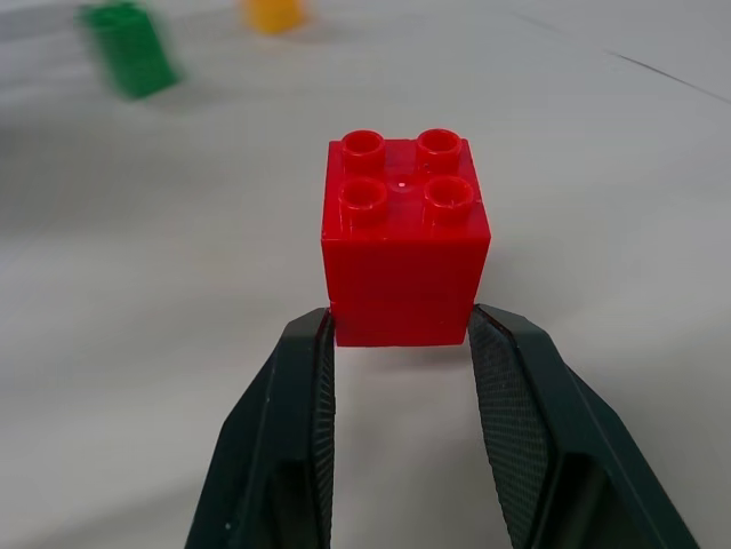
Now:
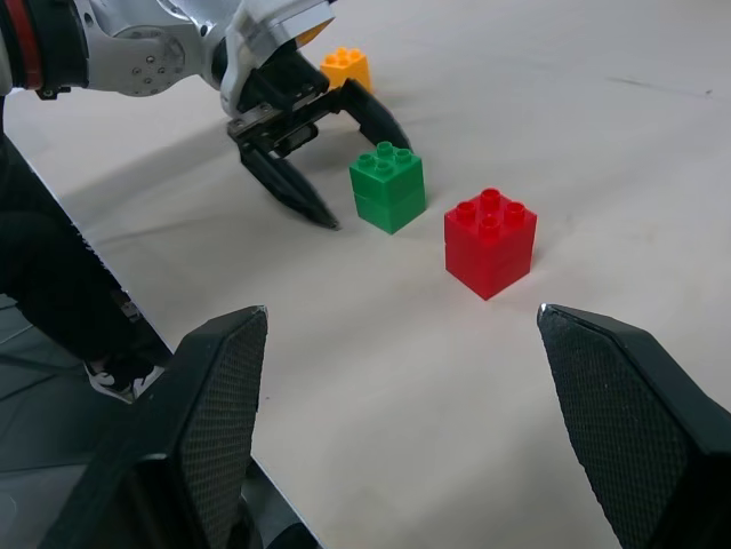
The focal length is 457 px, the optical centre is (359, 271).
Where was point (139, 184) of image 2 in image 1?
out of view
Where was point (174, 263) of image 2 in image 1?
out of view
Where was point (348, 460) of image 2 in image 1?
out of view
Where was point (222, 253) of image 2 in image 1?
out of view
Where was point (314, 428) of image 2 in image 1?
out of view
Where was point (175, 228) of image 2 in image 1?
out of view
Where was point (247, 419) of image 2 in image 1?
on the gripper
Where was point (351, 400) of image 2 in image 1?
out of view
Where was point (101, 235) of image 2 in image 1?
out of view
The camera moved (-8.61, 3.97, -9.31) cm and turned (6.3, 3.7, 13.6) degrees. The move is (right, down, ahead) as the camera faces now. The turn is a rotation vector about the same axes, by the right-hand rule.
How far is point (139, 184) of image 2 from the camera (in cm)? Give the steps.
Same point in image 1: out of view, so can't triangulate
Depth: about 35.2 cm
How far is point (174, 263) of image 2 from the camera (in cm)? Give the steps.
Same point in image 1: out of view, so can't triangulate
Depth: about 26.9 cm
